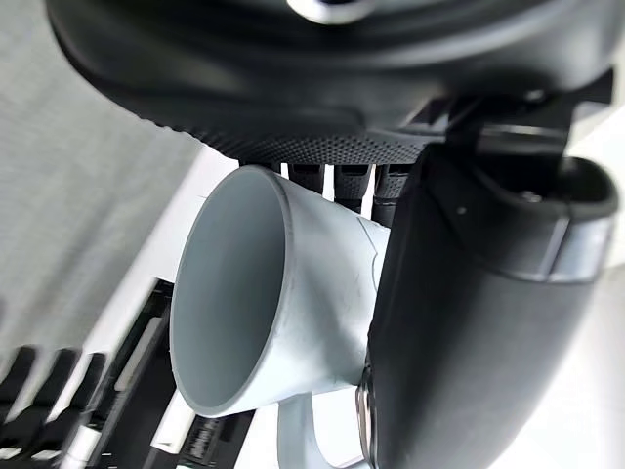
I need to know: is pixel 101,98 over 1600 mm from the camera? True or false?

false

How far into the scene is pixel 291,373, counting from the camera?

approx. 8.0 cm

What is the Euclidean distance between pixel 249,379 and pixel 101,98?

approx. 107.6 cm

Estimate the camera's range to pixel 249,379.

approx. 7.4 cm

